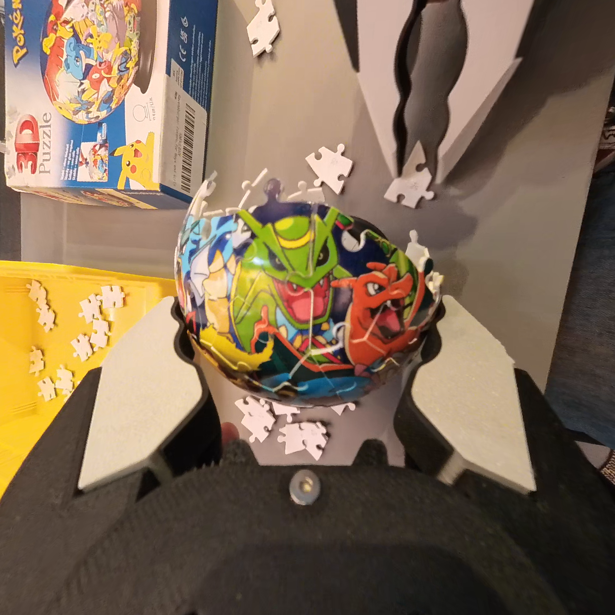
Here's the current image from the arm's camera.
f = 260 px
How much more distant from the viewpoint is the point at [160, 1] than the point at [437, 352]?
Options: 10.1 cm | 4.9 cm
10.1 cm
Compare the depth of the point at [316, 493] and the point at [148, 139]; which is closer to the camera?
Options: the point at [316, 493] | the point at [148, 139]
the point at [316, 493]
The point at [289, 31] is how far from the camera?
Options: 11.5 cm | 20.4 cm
20.4 cm
